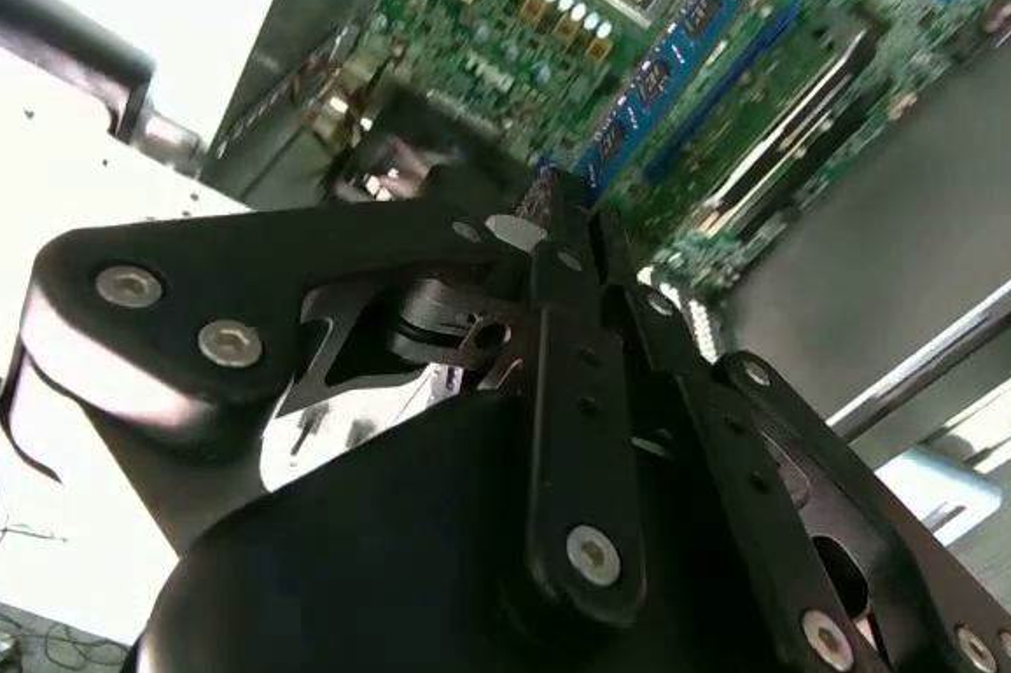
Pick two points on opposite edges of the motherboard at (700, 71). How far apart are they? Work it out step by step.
Actual span ≈ 26.9 cm
Edge pixels: (390, 71), (945, 71)
Apparent span = 945 - 390 = 555 px
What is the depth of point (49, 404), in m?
0.074
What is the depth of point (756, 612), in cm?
6.8
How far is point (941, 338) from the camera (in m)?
0.231
